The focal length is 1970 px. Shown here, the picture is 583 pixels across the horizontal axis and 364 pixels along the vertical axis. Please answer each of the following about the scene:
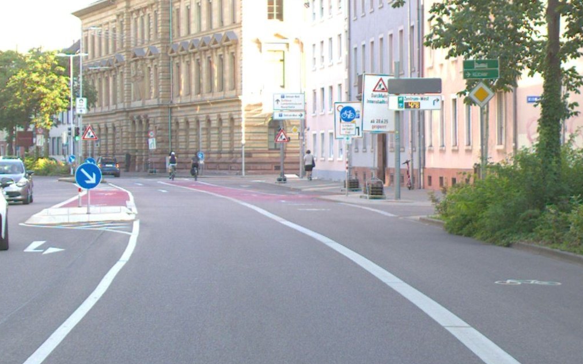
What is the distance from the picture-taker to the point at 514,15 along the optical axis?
4440 cm

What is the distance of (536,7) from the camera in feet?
122

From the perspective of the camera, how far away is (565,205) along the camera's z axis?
1379 inches

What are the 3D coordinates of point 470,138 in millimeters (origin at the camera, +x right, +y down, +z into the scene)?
(6895, -1664, 76031)

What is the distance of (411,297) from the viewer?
21011 mm

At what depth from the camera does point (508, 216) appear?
35237 mm

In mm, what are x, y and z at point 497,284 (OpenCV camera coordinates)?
(2471, 1226, 23685)

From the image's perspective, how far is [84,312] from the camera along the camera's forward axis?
61.8 feet

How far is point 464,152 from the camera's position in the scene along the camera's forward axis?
3046 inches

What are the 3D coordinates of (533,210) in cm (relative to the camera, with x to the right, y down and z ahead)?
(425, 49, 3461)

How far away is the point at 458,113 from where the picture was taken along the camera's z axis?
78750mm

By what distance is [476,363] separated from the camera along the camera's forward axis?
1453 centimetres
